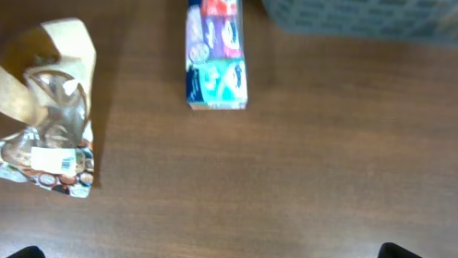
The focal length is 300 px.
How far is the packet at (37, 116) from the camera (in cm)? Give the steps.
Actual size ≈ 20.1 cm
Edge pixels: (22, 182), (61, 19)
Size in pixels = √((61 − 22)² + (182 − 19)²) = 168 px
Distance from the camera = focal length × actual size / size in pixels = 300 × 20.1 / 168 = 35.9 cm
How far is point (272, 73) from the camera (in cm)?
41.1
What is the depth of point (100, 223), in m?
0.402
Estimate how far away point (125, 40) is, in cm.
41.7
